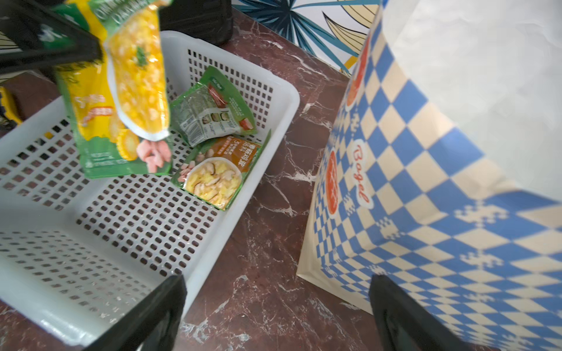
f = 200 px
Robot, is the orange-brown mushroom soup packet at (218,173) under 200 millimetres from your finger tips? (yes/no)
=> No.
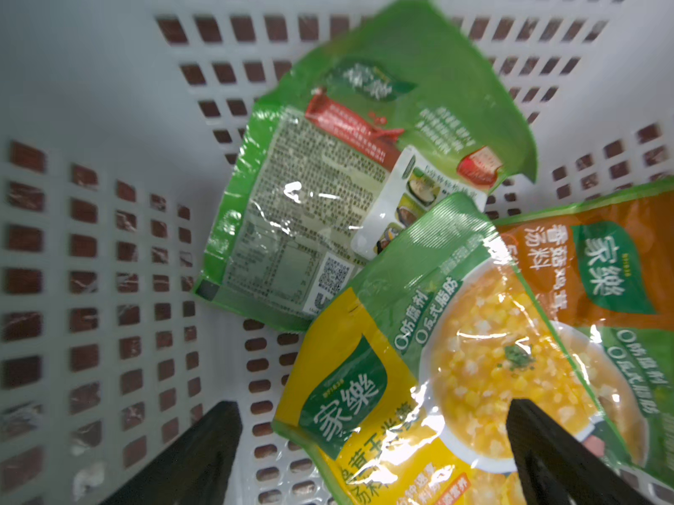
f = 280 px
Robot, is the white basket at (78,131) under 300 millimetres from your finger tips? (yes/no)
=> Yes.
